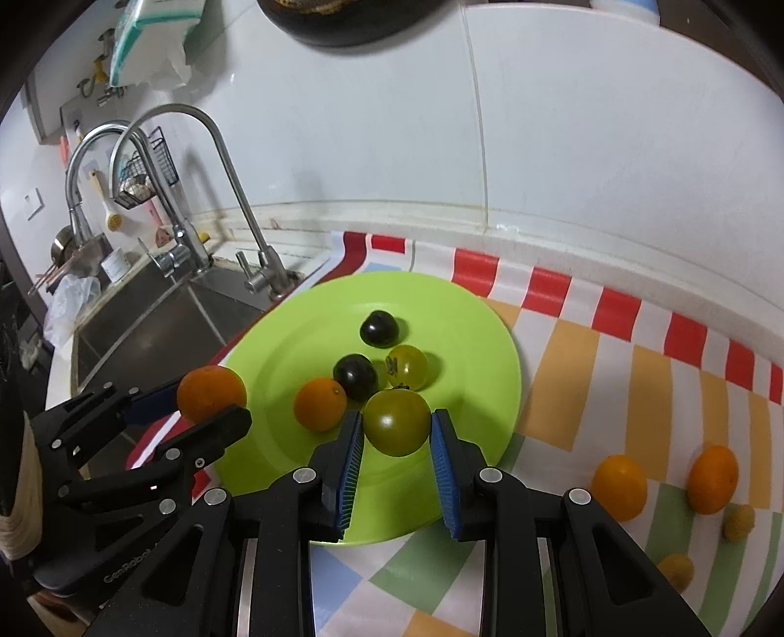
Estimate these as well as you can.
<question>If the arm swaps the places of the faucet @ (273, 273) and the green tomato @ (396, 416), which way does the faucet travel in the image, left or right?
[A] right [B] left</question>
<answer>A</answer>
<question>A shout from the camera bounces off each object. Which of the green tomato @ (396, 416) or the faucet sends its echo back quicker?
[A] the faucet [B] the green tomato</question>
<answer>B</answer>
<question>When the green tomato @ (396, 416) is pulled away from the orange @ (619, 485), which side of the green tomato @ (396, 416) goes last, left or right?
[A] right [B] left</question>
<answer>A</answer>
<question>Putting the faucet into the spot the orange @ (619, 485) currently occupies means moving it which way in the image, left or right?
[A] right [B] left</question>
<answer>A</answer>
